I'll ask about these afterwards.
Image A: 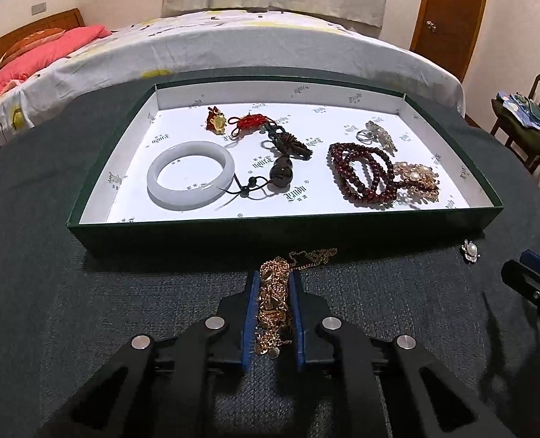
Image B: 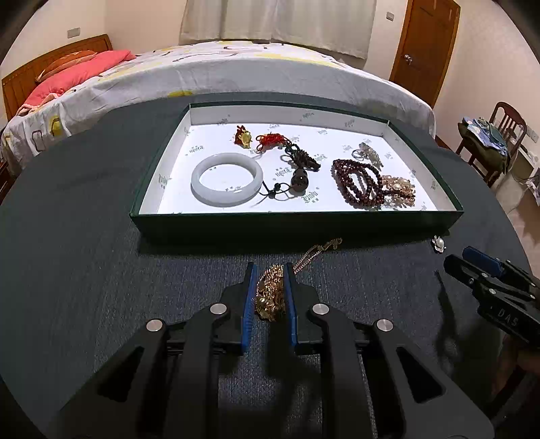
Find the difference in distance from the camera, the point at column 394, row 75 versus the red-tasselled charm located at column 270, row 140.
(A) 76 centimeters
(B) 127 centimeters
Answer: (B) 127 centimeters
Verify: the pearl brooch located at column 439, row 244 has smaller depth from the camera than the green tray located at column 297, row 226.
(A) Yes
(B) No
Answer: (B) No
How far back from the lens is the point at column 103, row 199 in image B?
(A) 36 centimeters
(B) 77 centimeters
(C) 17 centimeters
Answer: (C) 17 centimeters
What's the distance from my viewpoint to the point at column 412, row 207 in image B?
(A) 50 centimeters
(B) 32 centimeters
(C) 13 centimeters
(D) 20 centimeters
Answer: (D) 20 centimeters
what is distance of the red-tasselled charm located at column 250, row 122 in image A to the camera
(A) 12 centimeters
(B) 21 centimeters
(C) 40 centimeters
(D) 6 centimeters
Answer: (B) 21 centimeters
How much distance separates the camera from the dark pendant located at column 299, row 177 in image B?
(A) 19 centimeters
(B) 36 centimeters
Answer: (A) 19 centimeters
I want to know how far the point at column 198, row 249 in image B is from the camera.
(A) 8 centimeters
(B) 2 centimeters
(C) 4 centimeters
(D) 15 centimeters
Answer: (D) 15 centimeters
